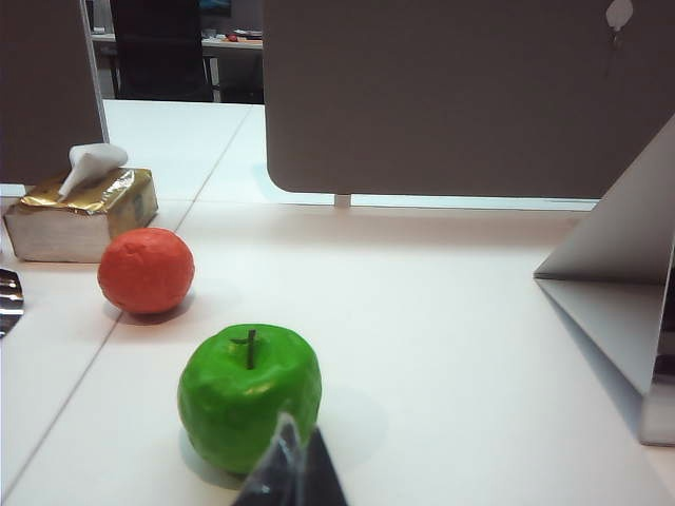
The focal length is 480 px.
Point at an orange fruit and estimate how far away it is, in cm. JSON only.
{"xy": [146, 269], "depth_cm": 37.1}
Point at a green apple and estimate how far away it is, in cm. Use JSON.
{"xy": [251, 373], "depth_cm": 25.3}
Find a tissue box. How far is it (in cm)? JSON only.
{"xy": [74, 229], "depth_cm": 46.6}
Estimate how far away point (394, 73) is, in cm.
57.4
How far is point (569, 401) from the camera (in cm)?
33.9
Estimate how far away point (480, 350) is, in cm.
38.5
